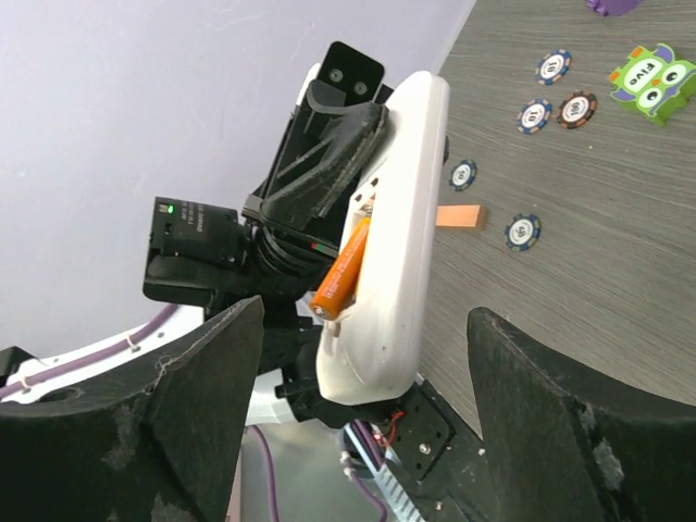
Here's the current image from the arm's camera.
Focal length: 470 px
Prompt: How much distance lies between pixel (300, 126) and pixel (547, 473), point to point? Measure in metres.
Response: The distance separating pixel (300, 126) and pixel (547, 473) is roughly 0.221m.

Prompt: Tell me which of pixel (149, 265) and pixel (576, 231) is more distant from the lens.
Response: Out of pixel (149, 265) and pixel (576, 231), the one further from the camera is pixel (576, 231).

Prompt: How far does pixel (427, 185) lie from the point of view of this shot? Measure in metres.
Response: The depth of pixel (427, 185) is 0.164m.

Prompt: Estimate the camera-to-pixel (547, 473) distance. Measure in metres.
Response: Relative to the camera, pixel (547, 473) sits at a depth of 0.079m.

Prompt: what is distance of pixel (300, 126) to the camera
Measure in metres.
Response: Pixel (300, 126) lies at roughly 0.261m from the camera.

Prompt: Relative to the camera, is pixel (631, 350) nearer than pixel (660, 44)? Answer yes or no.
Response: Yes

